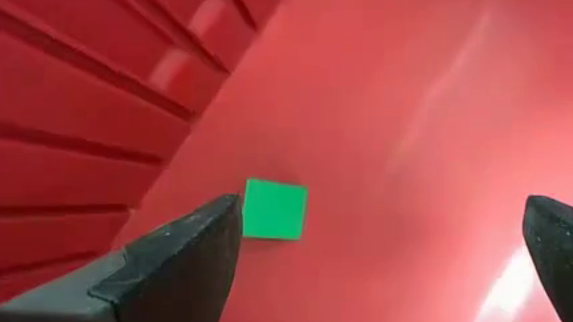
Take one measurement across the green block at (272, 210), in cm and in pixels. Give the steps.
True size ≈ 3.0 cm
Endpoints: (269, 237), (277, 183)
Size in pixels = √((277 − 269)² + (237 − 183)²) = 55 px
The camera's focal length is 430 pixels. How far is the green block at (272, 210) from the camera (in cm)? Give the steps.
Depth = focal length × true size ÷ size in pixels = 430 × 3.0 ÷ 55 = 23.5 cm
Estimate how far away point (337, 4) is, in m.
0.276
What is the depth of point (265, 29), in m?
0.274
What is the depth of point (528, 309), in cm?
24.6
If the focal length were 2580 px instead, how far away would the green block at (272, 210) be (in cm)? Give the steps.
Depth = focal length × true size ÷ size in pixels = 2580 × 3.0 ÷ 55 = 140.7 cm
